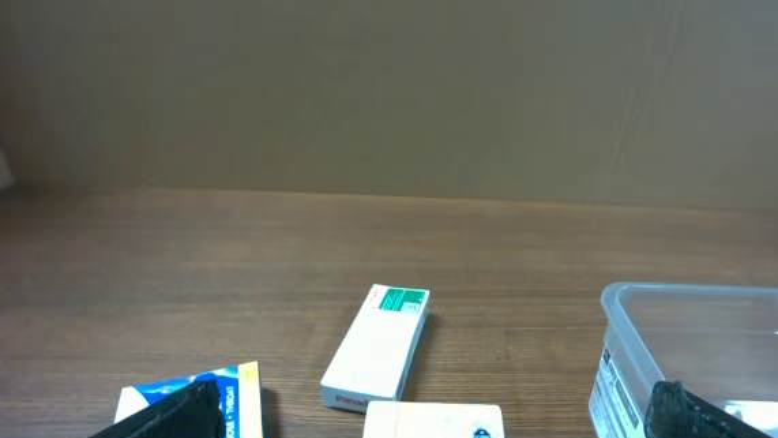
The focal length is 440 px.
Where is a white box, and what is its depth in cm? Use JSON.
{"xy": [368, 370], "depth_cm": 30.1}
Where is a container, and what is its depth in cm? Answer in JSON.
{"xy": [765, 348], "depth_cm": 29.7}
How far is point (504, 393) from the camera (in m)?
0.322
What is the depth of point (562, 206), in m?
0.623
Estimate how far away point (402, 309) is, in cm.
36.0
